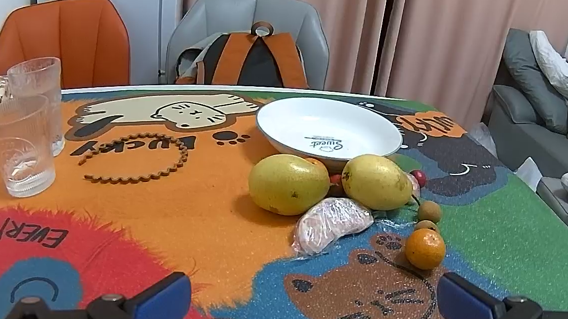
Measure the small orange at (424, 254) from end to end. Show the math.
True span ≈ 3.9 cm
Opposite edges: (424, 228), (424, 269)
Apparent span = 269 - 228 = 41 px
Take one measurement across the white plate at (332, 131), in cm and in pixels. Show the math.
True span ≈ 20.3 cm
Opposite edges: (258, 110), (396, 151)
Apparent span = √((396 - 258)² + (151 - 110)²) = 144 px
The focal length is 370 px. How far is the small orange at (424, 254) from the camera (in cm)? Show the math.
Depth = focal length × true span / apparent span = 370 × 3.9 / 41 = 35.2 cm
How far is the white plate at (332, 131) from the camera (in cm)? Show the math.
Depth = focal length × true span / apparent span = 370 × 20.3 / 144 = 52.2 cm
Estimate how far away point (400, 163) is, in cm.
54.0
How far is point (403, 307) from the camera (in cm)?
31.0
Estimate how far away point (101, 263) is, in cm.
29.2
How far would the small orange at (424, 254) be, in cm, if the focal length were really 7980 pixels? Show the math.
Depth = focal length × true span / apparent span = 7980 × 3.9 / 41 = 759.1 cm
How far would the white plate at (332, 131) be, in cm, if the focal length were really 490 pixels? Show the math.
Depth = focal length × true span / apparent span = 490 × 20.3 / 144 = 69.1 cm
